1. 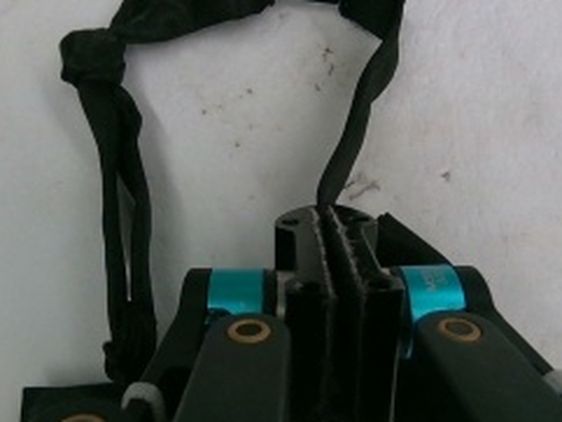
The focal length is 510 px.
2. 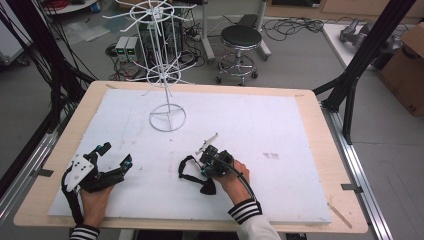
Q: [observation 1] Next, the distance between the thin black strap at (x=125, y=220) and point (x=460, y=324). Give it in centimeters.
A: 8.0 cm
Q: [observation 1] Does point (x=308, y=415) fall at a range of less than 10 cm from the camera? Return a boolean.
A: true
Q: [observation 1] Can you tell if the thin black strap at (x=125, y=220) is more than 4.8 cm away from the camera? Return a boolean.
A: true
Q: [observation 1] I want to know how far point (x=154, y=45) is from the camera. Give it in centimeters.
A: 13.0 cm
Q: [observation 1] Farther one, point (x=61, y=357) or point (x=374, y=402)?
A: point (x=61, y=357)
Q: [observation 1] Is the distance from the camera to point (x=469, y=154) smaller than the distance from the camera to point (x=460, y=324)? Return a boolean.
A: false
